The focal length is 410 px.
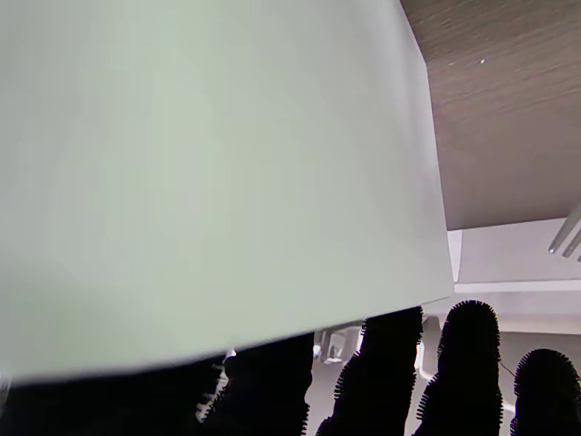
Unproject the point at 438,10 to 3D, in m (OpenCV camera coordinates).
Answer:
(0.051, -0.071, 0.138)

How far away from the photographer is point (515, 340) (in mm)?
327

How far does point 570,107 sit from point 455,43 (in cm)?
7.8

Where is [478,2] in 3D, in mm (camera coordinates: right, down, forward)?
(63, -72, 133)

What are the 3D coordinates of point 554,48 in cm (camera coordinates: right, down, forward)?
(10.1, -6.5, 14.7)

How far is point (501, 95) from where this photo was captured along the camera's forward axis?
17.8cm

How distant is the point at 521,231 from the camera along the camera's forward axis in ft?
1.190

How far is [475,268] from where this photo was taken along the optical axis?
1.246 ft

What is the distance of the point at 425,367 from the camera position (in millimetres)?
370

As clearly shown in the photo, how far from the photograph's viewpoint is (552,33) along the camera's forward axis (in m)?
0.140

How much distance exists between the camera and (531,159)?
0.778ft

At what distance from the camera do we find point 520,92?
17.5 cm

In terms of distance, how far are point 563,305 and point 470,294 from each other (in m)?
0.081

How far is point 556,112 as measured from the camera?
186 millimetres
